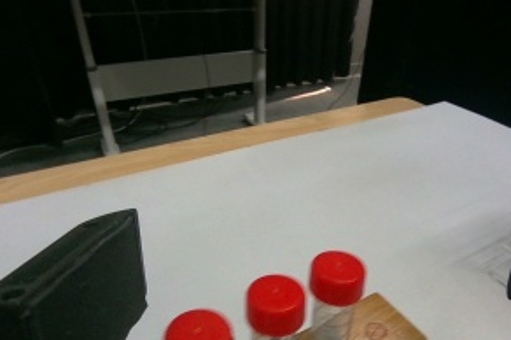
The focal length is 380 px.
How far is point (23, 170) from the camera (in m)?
1.584
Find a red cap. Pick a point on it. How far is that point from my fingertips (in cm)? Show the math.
Where the fingertips would meet: at (323, 236), depth ≈ 11.4 cm
Red cap: at (275, 297), depth ≈ 12.7 cm
Forward = object depth - fingertip depth = 12.7 - 11.4 = 1.3 cm
Right of the fingertips ≈ -1.5 cm
Down from the fingertips ≈ 2.1 cm
Distance = √(forward² + right² + down²) = √(1.3² + (-1.5)² + 2.1²) = 2.9 cm
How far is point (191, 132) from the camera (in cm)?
194.8
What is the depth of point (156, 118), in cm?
205.0
